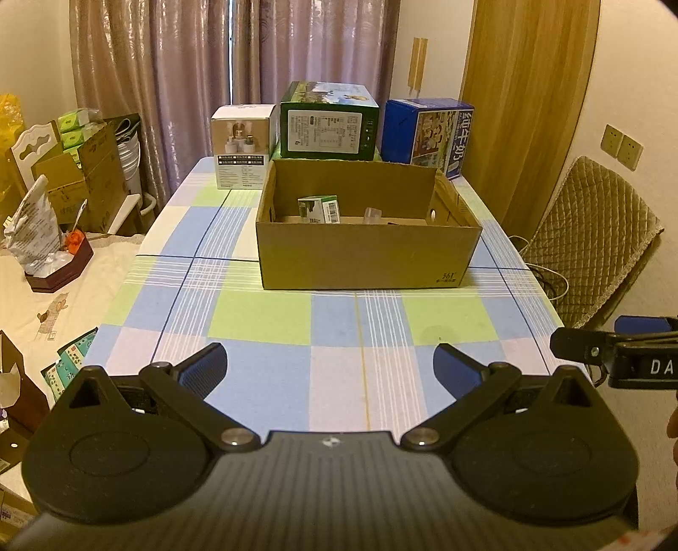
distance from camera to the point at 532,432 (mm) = 53
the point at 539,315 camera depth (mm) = 480
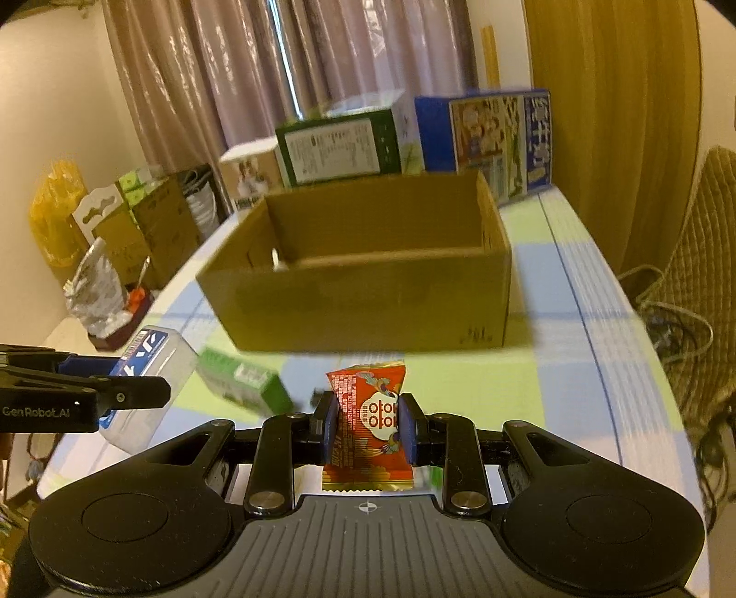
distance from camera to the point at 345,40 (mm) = 1132
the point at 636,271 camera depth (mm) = 758
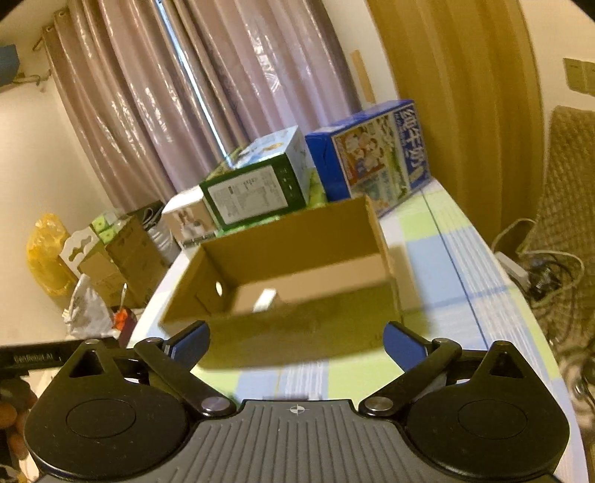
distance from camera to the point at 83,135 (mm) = 1418
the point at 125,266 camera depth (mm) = 1182
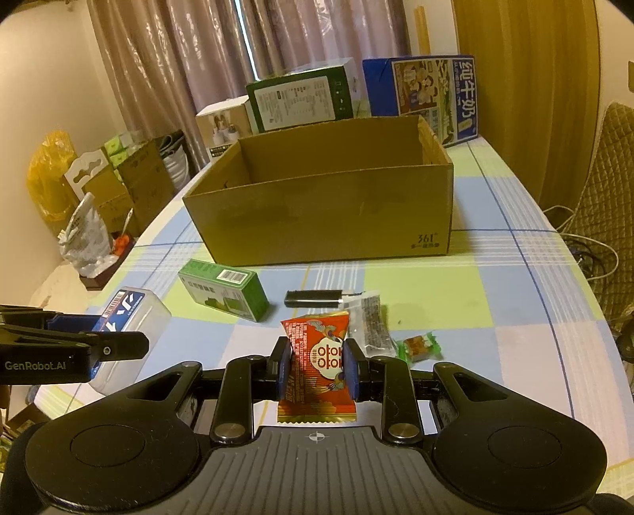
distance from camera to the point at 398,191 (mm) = 308
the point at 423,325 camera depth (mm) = 296
